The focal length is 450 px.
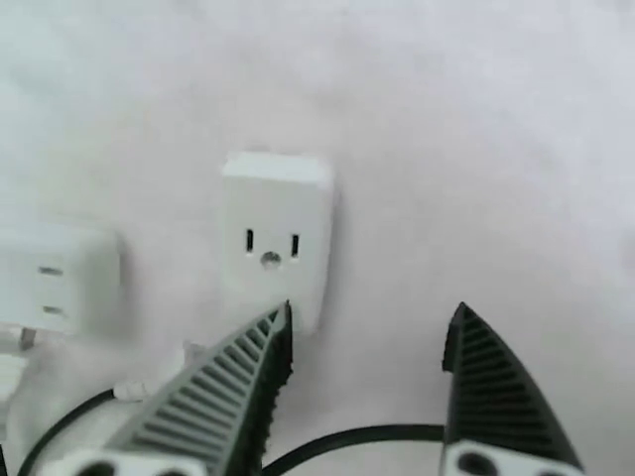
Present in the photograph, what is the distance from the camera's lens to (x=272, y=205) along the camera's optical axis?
0.121 meters

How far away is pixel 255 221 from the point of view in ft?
0.406

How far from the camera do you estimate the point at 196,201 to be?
0.140 metres

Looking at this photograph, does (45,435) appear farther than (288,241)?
Yes

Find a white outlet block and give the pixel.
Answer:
(276, 243)

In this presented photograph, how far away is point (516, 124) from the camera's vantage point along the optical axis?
128 mm

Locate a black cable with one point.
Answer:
[357, 436]

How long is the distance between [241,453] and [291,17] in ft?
0.350

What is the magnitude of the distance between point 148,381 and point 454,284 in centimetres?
11.3

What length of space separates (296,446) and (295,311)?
0.068 m

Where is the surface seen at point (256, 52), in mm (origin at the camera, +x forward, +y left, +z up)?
(124, 17, 52)

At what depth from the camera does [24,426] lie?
172 millimetres

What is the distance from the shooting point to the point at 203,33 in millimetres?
124

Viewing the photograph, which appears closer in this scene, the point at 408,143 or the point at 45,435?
the point at 408,143

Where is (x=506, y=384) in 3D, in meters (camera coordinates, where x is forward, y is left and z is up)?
(0.096, -0.040, -0.031)

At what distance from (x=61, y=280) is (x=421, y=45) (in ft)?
0.398

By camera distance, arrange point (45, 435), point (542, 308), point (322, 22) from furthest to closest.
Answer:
point (45, 435), point (542, 308), point (322, 22)

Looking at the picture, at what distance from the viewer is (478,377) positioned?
0.323 ft

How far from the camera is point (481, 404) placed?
91mm
